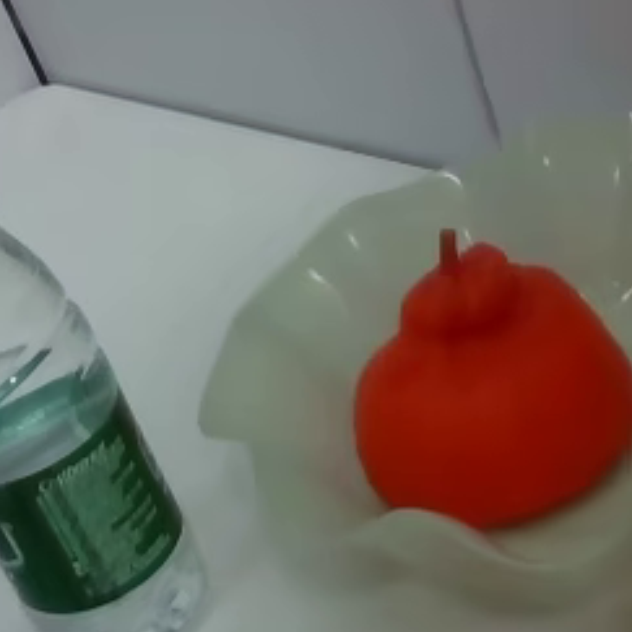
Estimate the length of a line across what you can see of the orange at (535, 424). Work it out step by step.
Real span ≈ 7.6 cm
Edges: (389, 342), (616, 470)
Span in pixels = √((616 − 389)² + (470 − 342)²) = 261 px
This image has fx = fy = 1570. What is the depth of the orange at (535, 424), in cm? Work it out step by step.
Depth = focal length × real span ÷ span in pixels = 1570 × 7.6 ÷ 261 = 45.7 cm
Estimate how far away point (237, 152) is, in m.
0.773
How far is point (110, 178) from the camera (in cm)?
81.0
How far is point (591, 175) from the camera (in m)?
0.535
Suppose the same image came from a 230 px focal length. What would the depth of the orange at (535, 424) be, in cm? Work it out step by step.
Depth = focal length × real span ÷ span in pixels = 230 × 7.6 ÷ 261 = 6.7 cm
